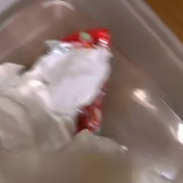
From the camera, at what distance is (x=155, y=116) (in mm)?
351

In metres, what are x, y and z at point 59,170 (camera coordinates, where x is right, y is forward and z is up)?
(-0.031, 0.276, -0.075)

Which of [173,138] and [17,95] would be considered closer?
[17,95]

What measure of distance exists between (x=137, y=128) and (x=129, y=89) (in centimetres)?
4.8

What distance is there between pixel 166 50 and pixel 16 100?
6.19 inches

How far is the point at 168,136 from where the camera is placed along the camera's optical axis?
1.137ft

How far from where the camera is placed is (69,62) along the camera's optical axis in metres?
0.31

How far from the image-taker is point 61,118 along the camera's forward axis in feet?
1.01

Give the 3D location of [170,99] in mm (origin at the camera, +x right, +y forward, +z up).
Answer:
(95, 351, -10)

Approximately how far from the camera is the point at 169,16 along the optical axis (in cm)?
37.8

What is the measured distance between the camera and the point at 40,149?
28.3 centimetres

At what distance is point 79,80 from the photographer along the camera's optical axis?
31.0 centimetres

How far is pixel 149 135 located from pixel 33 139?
139 mm

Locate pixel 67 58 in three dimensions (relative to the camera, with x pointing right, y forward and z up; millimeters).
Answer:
(-25, 315, 35)

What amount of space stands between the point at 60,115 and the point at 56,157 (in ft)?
0.15

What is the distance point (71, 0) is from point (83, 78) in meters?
0.11

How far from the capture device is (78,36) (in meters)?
0.32

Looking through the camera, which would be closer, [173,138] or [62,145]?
[62,145]

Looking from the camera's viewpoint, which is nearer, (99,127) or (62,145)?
(62,145)

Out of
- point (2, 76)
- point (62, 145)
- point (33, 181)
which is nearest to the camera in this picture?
point (33, 181)

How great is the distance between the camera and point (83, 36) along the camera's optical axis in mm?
315

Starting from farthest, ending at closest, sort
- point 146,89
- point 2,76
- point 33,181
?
1. point 146,89
2. point 2,76
3. point 33,181

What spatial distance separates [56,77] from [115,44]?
0.09 meters
